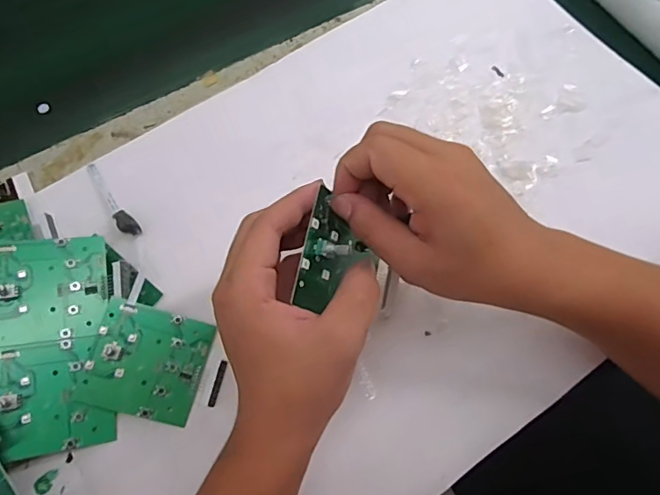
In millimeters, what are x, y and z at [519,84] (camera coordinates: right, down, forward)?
(171, -147, 447)

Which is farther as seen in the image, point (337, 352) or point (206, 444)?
point (206, 444)

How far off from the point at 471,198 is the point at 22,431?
331 mm

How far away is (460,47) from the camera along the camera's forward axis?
0.459 metres

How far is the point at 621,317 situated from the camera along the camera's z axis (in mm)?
288

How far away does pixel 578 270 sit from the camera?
29.0cm

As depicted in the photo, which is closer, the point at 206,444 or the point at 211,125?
the point at 206,444

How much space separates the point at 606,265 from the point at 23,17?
74.8cm

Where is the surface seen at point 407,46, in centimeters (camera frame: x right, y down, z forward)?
(7.2, -18.6, 45.6)

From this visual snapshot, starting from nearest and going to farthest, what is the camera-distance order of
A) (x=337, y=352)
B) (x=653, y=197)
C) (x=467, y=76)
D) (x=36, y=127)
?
(x=337, y=352) < (x=653, y=197) < (x=467, y=76) < (x=36, y=127)

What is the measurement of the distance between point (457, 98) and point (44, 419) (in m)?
0.413

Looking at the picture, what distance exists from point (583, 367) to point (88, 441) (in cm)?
35.2

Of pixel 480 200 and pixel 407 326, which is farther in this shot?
pixel 407 326

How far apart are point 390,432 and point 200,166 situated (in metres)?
0.263

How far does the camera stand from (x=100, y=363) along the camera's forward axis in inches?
13.76

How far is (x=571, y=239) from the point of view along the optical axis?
0.306 m

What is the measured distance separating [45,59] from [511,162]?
2.105ft

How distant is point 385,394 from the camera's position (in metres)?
0.356

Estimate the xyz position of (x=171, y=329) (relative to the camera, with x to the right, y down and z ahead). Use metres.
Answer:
(-0.117, 0.061, 0.366)

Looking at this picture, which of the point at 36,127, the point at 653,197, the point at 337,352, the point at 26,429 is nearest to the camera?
the point at 337,352

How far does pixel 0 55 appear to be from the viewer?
0.643 metres

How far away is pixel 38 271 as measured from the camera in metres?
0.361

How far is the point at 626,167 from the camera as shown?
41.5cm
